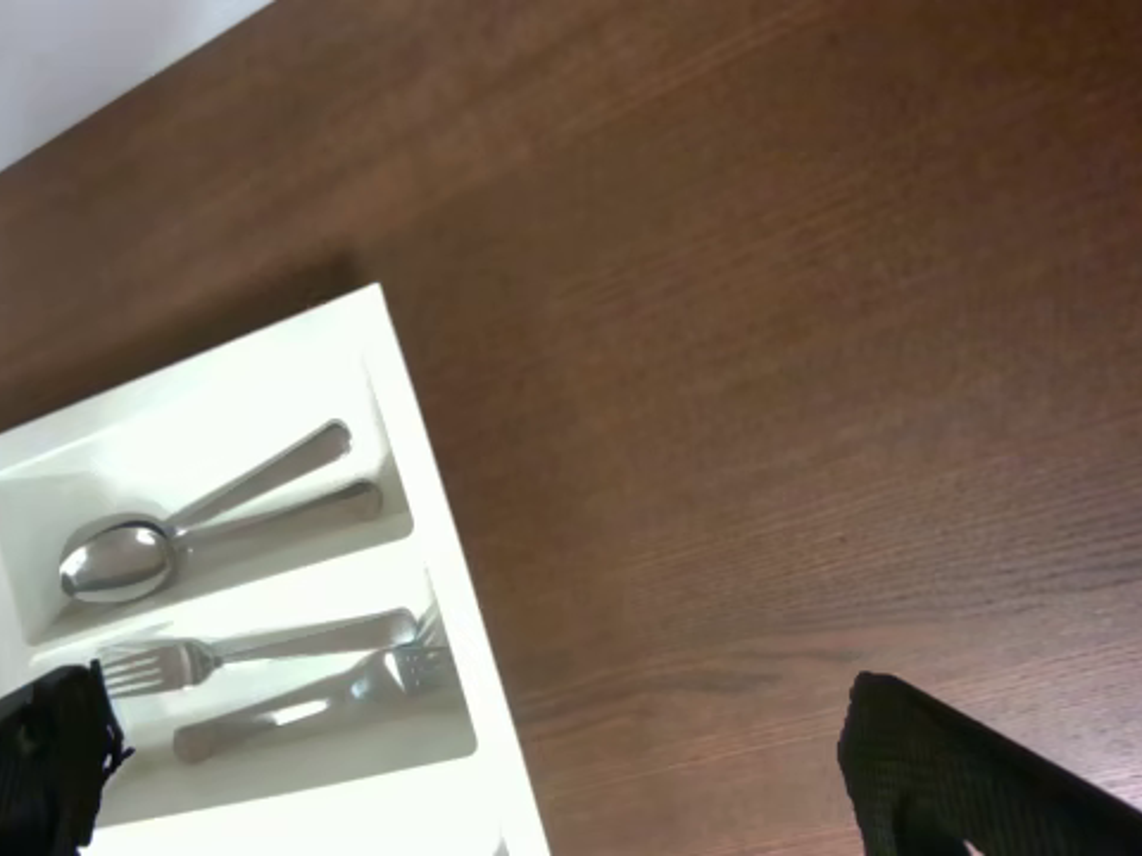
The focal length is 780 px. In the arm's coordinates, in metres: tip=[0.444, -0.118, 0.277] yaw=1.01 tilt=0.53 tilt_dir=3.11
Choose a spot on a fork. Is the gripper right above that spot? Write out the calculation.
Fork: at (158, 666)
Going straight down, the gripper lands at: (643, 510)
Offset right in the picture ≈ -0.269 m
Offset up in the picture ≈ -0.097 m
Picture right, in the arm's axes = (cos(yaw), sin(yaw)) = (cos(1.01), sin(1.01)) = (0.532, 0.847)
Picture up, in the arm's axes = (-sin(yaw), cos(yaw)) = (-0.847, 0.532)
Move = offset right × picture right + offset up × picture up = -0.269 × (0.532, 0.847) + (-0.097) × (-0.847, 0.532) = (-0.061, -0.279) m
New position = tip + move = (0.444, -0.118) + (-0.061, -0.279) = (0.383, -0.397) m
Length of the move = √((-0.061)² + (-0.279)²) = 0.286 m
Lined up (within 0.02 m)? 0.286 ≥ 0.02, so no
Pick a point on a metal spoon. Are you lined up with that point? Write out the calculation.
Metal spoon: at (122, 555)
Going straight down, the gripper lands at: (643, 510)
Offset right in the picture ≈ -0.284 m
Offset up in the picture ≈ -0.033 m
Picture right, in the arm's axes = (cos(yaw), sin(yaw)) = (cos(1.01), sin(1.01)) = (0.532, 0.847)
Picture up, in the arm's axes = (-sin(yaw), cos(yaw)) = (-0.847, 0.532)
Move = offset right × picture right + offset up × picture up = -0.284 × (0.532, 0.847) + (-0.033) × (-0.847, 0.532) = (-0.123, -0.258) m
New position = tip + move = (0.444, -0.118) + (-0.123, -0.258) = (0.321, -0.376) m
Length of the move = √((-0.123)² + (-0.258)²) = 0.286 m
Lined up (within 0.02 m)? 0.286 ≥ 0.02, so no
